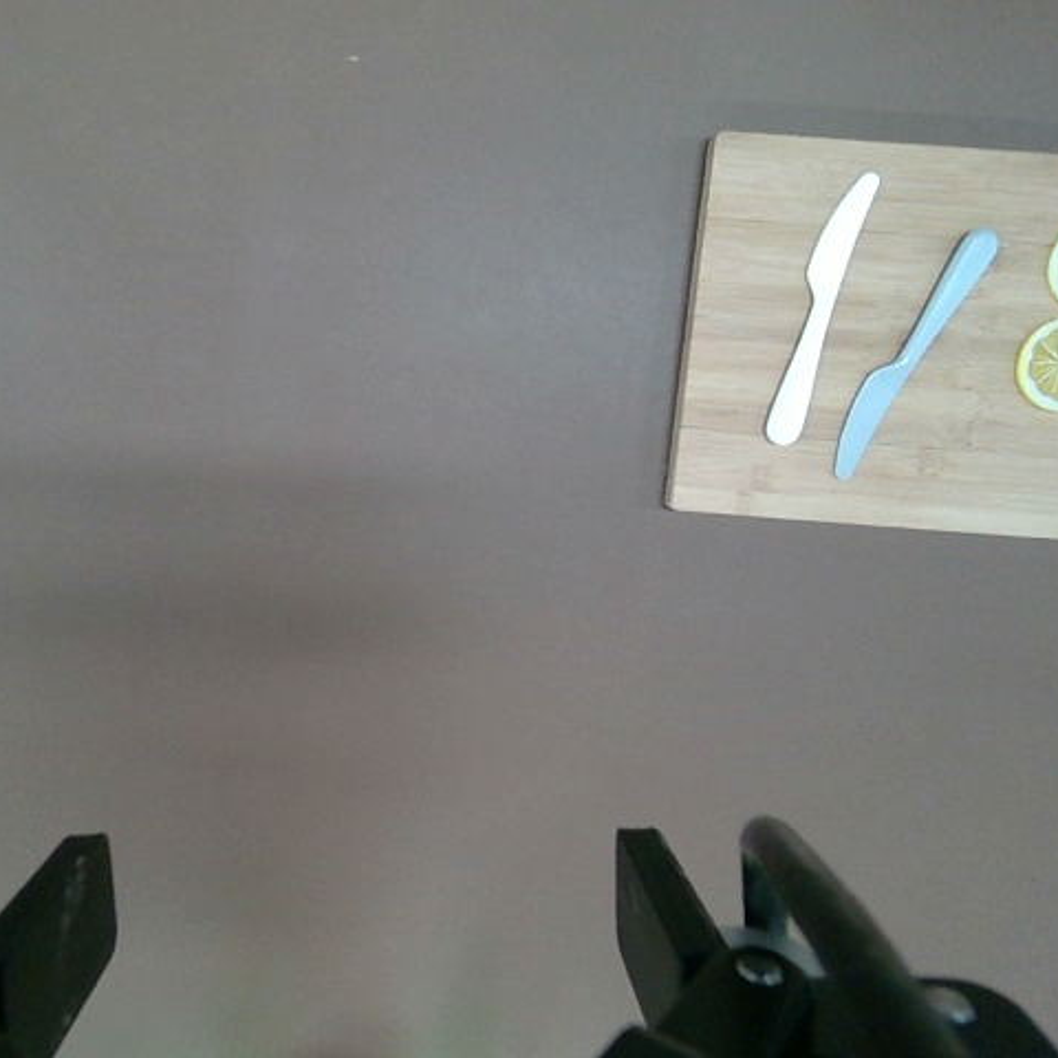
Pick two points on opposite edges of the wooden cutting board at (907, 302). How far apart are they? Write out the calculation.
Actual size ≈ 23.7 cm
Edges: (892, 524), (919, 146)
Apparent size = sqrt((919 - 892)^2 + (524 - 146)^2) = 379 px
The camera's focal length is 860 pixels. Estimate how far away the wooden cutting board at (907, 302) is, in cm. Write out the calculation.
Depth = focal length * actual size / apparent size = 860 * 23.7 / 379 = 53.8 cm
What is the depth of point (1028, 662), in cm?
59.0
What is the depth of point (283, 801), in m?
0.622
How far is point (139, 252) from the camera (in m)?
0.554
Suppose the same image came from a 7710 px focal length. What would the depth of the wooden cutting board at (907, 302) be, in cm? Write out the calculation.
Depth = focal length * actual size / apparent size = 7710 * 23.7 / 379 = 482.1 cm
